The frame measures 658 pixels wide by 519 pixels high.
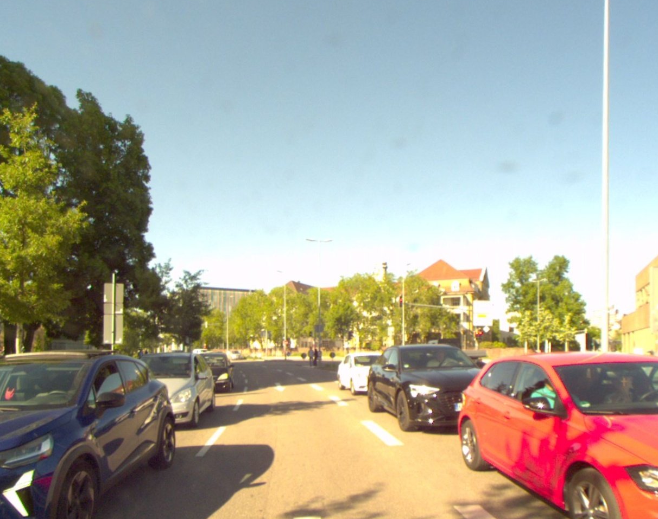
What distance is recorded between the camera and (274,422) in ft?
35.9

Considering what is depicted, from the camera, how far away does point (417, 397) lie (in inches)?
336

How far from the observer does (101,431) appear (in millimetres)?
4355

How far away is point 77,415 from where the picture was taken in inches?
190

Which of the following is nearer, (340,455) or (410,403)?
(340,455)

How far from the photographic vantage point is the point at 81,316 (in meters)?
30.9

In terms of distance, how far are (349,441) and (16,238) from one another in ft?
25.2

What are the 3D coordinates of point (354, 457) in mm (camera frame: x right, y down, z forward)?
(363, 3033, 7175)

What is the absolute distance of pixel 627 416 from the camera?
15.7 ft

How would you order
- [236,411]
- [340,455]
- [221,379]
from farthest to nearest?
[221,379]
[236,411]
[340,455]

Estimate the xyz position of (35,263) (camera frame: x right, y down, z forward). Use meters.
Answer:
(-5.54, 0.11, 9.12)

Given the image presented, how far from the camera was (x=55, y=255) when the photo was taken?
9153mm

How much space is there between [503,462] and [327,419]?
23.1ft

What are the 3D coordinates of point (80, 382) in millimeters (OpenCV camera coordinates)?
(-2480, 1209, 4628)

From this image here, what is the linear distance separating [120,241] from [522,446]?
3073 centimetres

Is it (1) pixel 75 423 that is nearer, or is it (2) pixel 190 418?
(1) pixel 75 423

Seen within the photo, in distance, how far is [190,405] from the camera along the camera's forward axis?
9.54m

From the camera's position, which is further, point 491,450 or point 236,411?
point 236,411

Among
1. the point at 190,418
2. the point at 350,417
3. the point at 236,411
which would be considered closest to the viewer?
the point at 190,418

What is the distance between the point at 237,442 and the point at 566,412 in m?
5.81

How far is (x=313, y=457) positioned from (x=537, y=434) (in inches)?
157

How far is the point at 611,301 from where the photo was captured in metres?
14.3

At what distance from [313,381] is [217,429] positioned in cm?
1483
